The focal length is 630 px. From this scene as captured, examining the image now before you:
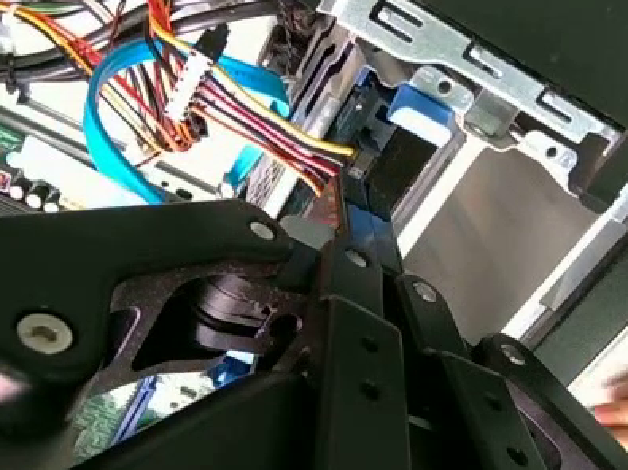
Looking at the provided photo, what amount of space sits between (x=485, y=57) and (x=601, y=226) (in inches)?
2.36

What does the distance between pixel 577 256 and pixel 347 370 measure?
0.12 meters

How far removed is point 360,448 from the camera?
0.236 ft

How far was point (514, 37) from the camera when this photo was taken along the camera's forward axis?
142 mm

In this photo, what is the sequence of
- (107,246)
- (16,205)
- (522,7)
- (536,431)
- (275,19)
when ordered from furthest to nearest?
(16,205)
(275,19)
(522,7)
(536,431)
(107,246)

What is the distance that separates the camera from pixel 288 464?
75mm

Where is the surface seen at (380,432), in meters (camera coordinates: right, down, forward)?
(0.008, 0.024, 0.076)

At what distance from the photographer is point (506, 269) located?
0.24 m

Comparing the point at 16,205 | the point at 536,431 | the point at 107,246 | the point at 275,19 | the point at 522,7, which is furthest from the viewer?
the point at 16,205

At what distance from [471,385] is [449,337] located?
0.068 feet

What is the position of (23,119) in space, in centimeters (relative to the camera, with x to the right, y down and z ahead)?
(-14.5, -5.7, 31.4)

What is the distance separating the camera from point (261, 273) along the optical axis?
112 mm

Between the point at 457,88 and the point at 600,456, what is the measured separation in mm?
95

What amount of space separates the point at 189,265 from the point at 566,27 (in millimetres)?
102

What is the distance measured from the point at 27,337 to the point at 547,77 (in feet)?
0.41

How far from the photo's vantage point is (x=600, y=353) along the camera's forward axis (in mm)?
185

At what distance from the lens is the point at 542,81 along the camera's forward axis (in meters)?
0.15

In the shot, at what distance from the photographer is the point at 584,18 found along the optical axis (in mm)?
141

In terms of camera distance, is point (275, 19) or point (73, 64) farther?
point (275, 19)

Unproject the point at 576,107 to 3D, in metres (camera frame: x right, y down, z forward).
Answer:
(0.064, -0.031, 0.154)

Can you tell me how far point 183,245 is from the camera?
0.10 m

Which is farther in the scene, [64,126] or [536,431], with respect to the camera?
[64,126]
